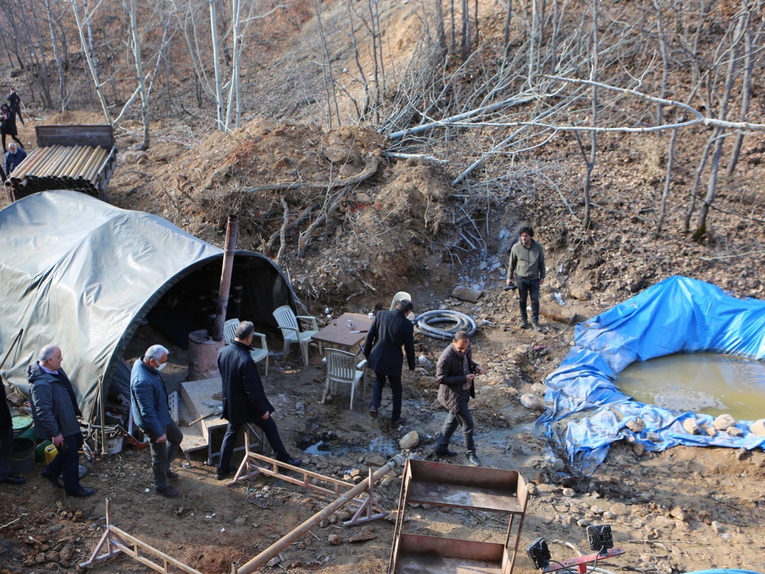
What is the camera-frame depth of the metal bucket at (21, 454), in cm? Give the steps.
Edges: (23, 438), (22, 473)
Physical size across the line of sight ~ 35.5 cm
Apparent size = sqrt((23 - 22)**2 + (473 - 438)**2) = 35 px
Focal length ~ 640 px
Depth = focal length * physical size / apparent size = 640 * 35.5 / 35 = 649.1 cm
